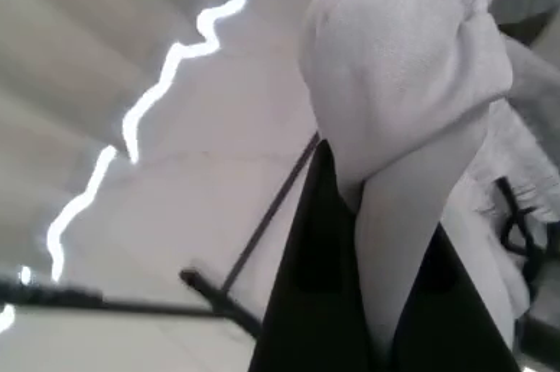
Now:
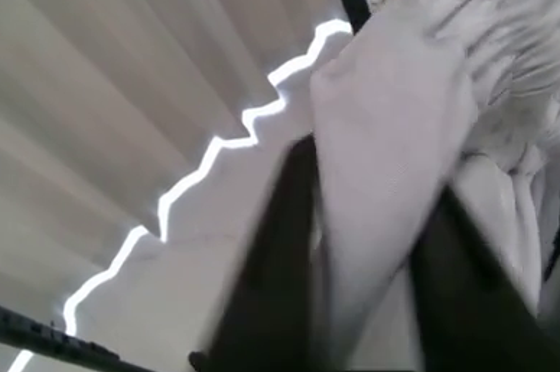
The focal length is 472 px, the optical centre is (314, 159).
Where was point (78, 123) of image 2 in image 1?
[15, 49]
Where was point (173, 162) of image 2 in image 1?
[132, 79]
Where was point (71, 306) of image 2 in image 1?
[54, 234]
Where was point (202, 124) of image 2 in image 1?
[158, 38]
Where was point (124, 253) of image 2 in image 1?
[98, 177]
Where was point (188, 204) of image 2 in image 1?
[154, 120]
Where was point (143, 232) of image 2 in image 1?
[113, 155]
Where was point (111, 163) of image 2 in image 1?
[64, 88]
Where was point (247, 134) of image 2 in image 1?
[205, 39]
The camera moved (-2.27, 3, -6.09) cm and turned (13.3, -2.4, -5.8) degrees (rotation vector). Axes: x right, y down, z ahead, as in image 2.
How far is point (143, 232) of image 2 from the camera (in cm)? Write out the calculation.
Same point in image 1: (113, 155)
Lens distortion: small
Without the rotation = (113, 155) rotated by (-13.3, 2.4, 5.8) degrees = (128, 246)
Disparity in x = 128 - 143 = -15 px
Pixels from centre = 128 - 314 = -186 px
Depth = (focal length * move right - pixels from centre * move ahead) / disparity = (472 * (-2.27) - (-186) * (-6.09)) / (-15) = (-1071.44 - 1132.74) / (-15) = -2204.18 / (-15) = 146.9 cm
